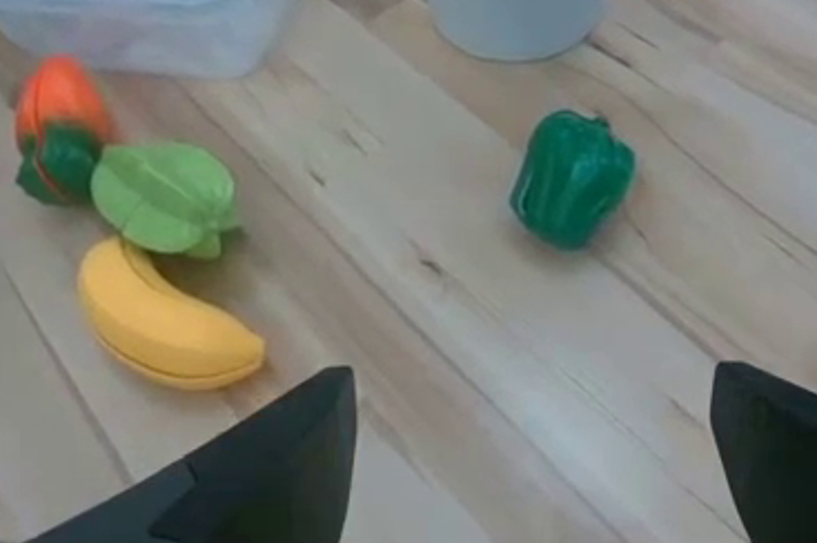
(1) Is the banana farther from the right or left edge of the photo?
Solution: right
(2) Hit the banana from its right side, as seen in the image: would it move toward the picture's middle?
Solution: no
